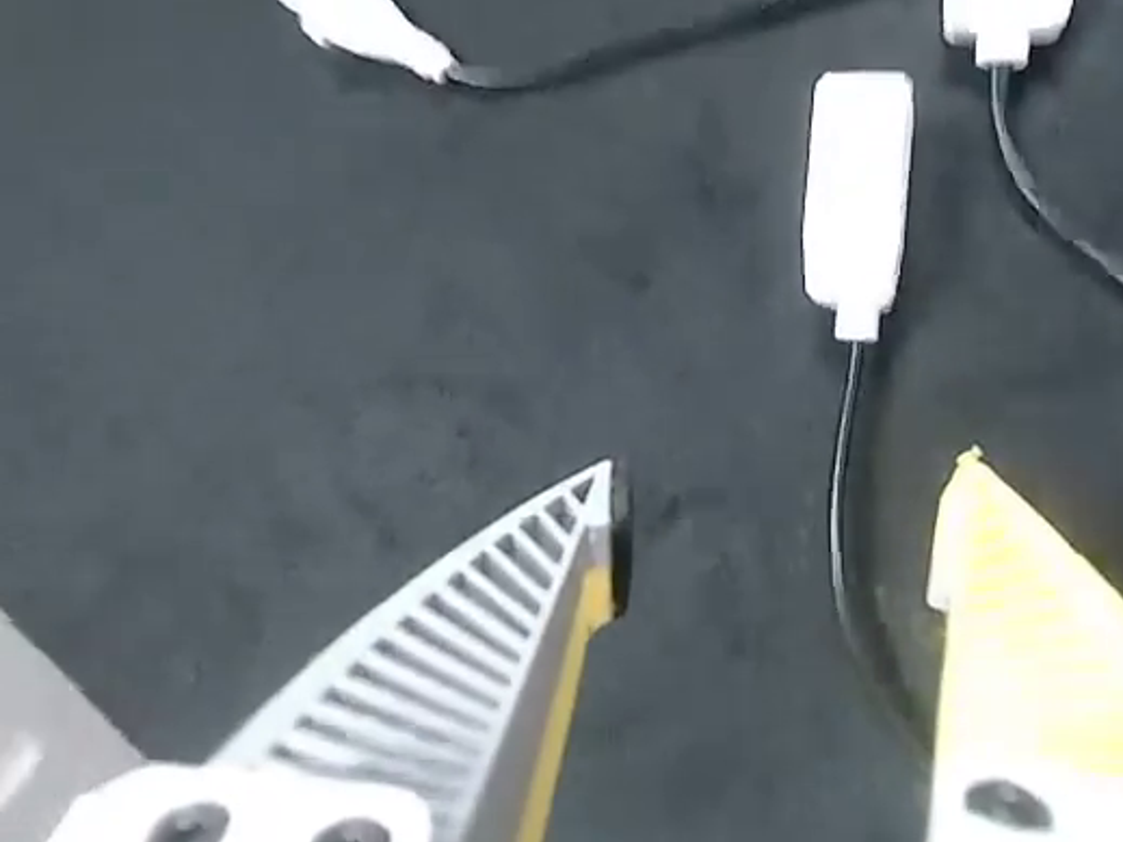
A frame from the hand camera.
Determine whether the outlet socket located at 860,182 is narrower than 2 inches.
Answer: yes
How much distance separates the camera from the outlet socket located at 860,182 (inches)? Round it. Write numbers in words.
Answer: eight inches
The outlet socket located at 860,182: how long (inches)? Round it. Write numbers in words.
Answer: two inches
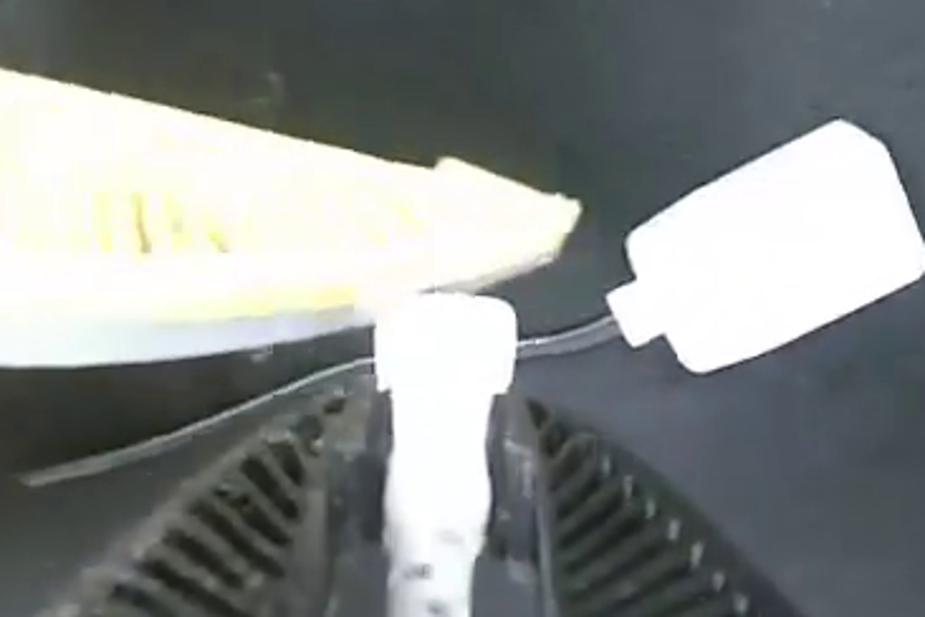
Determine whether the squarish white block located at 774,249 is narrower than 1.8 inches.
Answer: yes
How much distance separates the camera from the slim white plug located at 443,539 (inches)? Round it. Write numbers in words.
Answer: five inches
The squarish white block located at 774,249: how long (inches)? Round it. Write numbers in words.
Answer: two inches
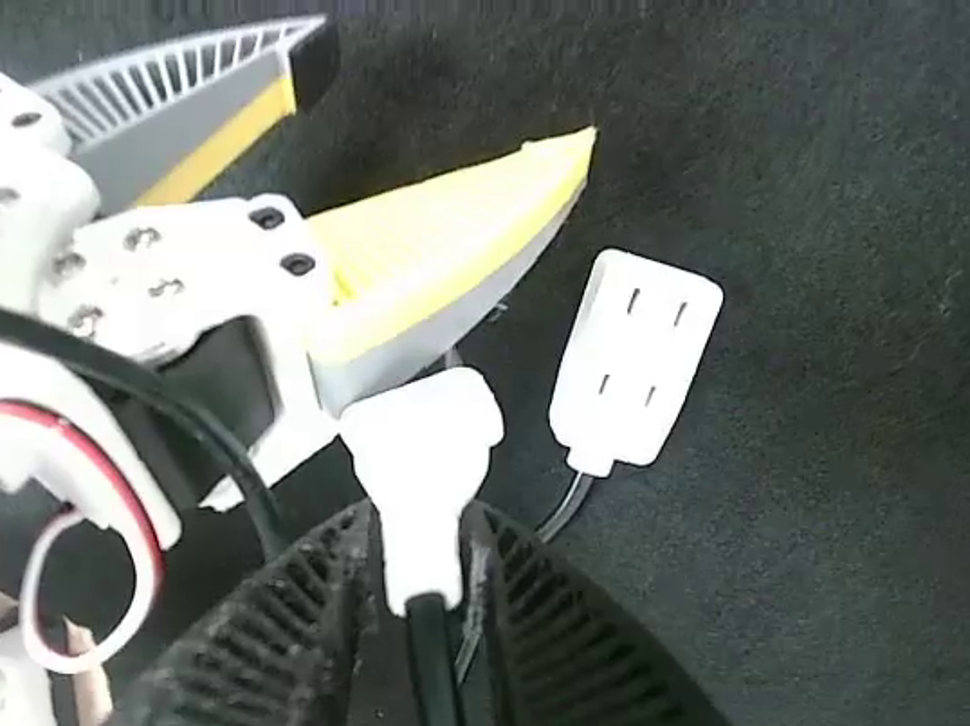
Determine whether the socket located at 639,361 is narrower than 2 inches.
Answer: yes
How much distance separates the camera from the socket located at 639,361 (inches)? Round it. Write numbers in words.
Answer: eight inches
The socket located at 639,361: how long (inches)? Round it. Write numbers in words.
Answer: two inches
